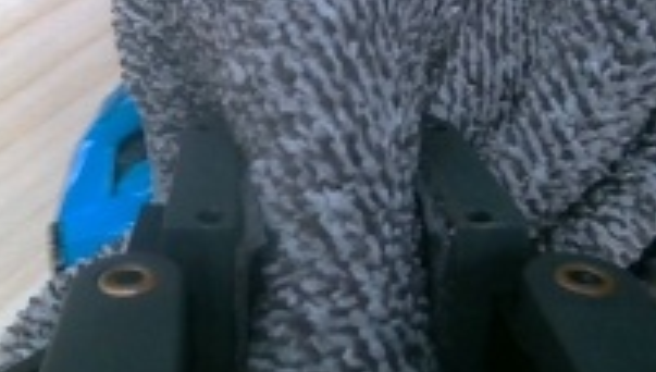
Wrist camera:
pixel (380, 282) range from camera (centimetres): 8.0
farther-by pixel (448, 115) vs pixel (151, 295) (centimetres): 3.3
nearest to cam (pixel (230, 321)|pixel (445, 57)): pixel (230, 321)
nearest to cam (pixel (220, 1)|pixel (17, 63)): pixel (220, 1)
pixel (448, 115) to pixel (380, 282) straight line (centimetres): 3.1
